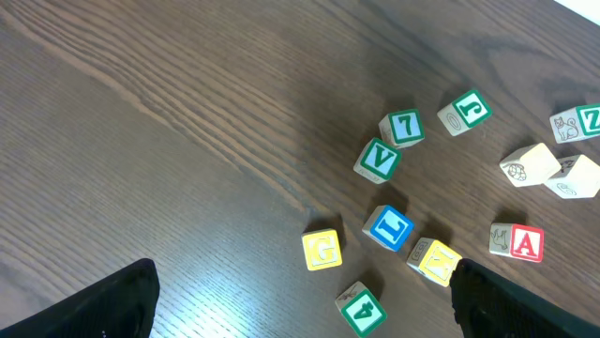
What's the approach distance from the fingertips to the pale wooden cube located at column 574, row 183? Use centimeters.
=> 17.6 centimeters
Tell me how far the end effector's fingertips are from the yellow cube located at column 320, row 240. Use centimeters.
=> 17.0 centimeters
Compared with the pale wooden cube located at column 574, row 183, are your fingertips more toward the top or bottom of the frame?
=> bottom
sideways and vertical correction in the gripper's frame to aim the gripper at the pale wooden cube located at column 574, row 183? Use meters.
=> 0.253 meters right and 0.063 meters down
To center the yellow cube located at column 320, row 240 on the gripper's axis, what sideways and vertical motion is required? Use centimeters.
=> 1.6 centimeters right and 9.8 centimeters down
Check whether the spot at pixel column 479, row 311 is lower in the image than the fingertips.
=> yes
